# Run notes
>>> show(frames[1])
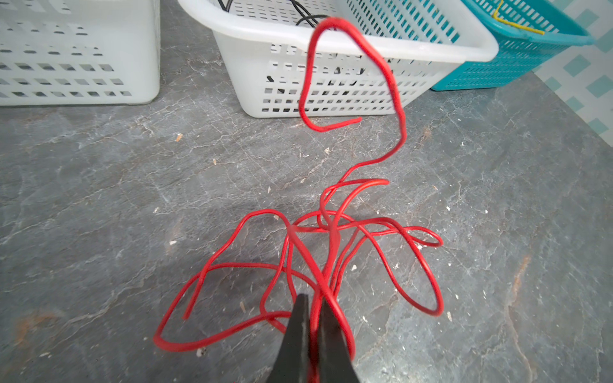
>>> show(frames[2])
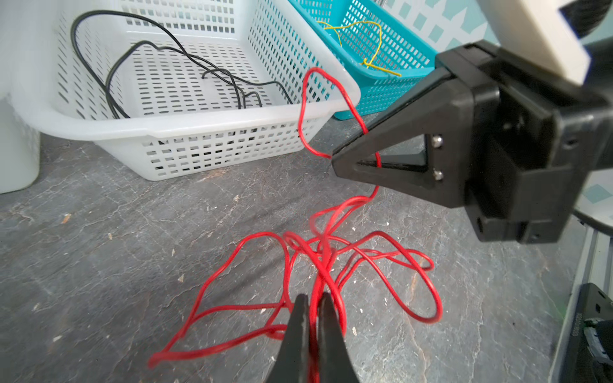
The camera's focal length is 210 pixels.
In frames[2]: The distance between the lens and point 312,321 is 79 mm.
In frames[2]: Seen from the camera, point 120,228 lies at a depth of 193 mm.
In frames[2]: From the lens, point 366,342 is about 201 mm away.
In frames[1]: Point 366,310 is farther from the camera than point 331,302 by 84 mm.
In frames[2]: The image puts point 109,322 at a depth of 159 mm.
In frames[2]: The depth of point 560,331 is 272 mm.
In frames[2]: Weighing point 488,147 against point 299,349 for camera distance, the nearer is point 299,349.
